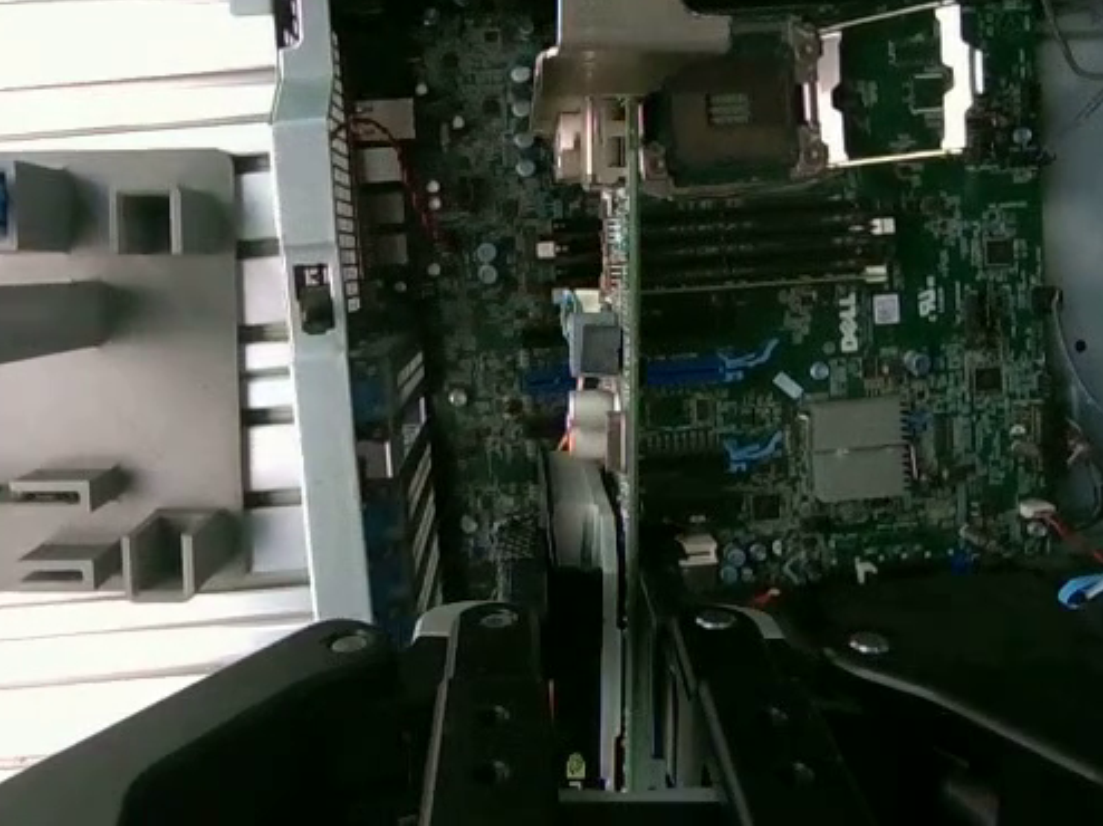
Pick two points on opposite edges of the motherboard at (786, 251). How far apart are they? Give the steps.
Actual size ≈ 29.2 cm
Endpoints: (405, 275), (1042, 236)
Size in the image = √((1042 - 405)² + (275 - 236)²) = 638 px
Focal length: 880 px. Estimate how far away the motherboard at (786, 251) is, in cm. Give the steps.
Distance from the camera = focal length × actual size / size in the image = 880 × 29.2 / 638 = 40.3 cm
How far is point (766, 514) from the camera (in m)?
0.403
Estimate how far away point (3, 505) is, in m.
0.384
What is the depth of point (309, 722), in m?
0.090
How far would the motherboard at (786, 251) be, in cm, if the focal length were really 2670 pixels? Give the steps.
Distance from the camera = focal length × actual size / size in the image = 2670 × 29.2 / 638 = 122.2 cm
